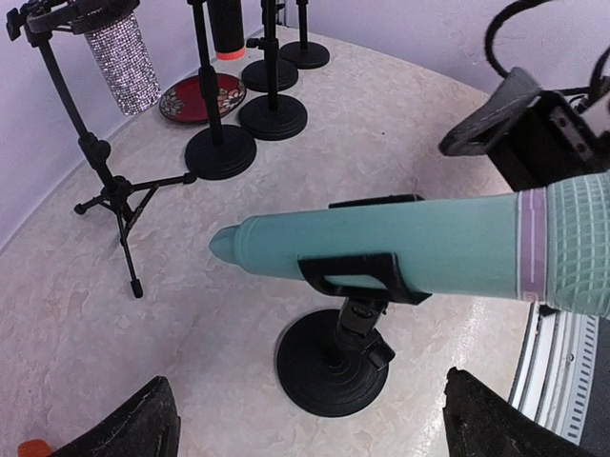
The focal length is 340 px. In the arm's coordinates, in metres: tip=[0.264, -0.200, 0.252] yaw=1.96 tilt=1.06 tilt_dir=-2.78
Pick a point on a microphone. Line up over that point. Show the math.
Microphone: pixel (225, 19)
Going straight down, the gripper lands at: (301, 422)
Error right in the image: about -0.077 m
Error up in the image: about 0.326 m
Image right, in the arm's axes = (cos(yaw), sin(yaw)) = (cos(1.96), sin(1.96)) = (-0.379, 0.925)
Image up, in the arm's axes = (-sin(yaw), cos(yaw)) = (-0.925, -0.379)
Move = error right * image right + error up * image up = -0.077 * (-0.379, 0.925) + 0.326 * (-0.925, -0.379) = (-0.272, -0.195) m
Target = tip + move = (0.264, -0.200) + (-0.272, -0.195) = (-0.008, -0.395) m
Distance to move = sqrt((-0.272)^2 + (-0.195)^2) = 0.335 m
Lined up before moving (within 0.02 m)? 0.335 >= 0.02, so no
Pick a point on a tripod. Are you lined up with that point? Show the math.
Tripod: pixel (115, 192)
Going straight down, the gripper lands at: (301, 422)
Error right in the image: about -0.215 m
Error up in the image: about 0.226 m
Image right, in the arm's axes = (cos(yaw), sin(yaw)) = (cos(1.96), sin(1.96)) = (-0.379, 0.925)
Image up, in the arm's axes = (-sin(yaw), cos(yaw)) = (-0.925, -0.379)
Move = error right * image right + error up * image up = -0.215 * (-0.379, 0.925) + 0.226 * (-0.925, -0.379) = (-0.128, -0.285) m
Target = tip + move = (0.264, -0.200) + (-0.128, -0.285) = (0.136, -0.485) m
Distance to move = sqrt((-0.128)^2 + (-0.285)^2) = 0.312 m
Lined up (within 0.02 m)? 0.312 >= 0.02, so no
